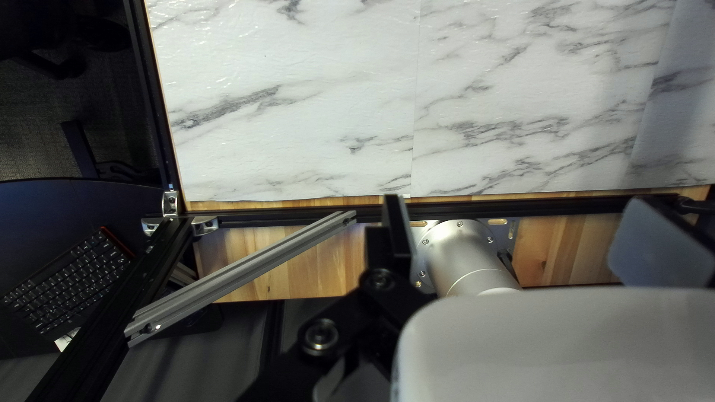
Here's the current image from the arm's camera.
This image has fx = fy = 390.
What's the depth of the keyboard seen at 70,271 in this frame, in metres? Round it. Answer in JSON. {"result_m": 0.76}
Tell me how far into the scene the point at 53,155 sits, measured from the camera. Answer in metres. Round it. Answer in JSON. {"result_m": 1.39}
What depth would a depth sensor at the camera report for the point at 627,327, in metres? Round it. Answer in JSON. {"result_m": 0.07}
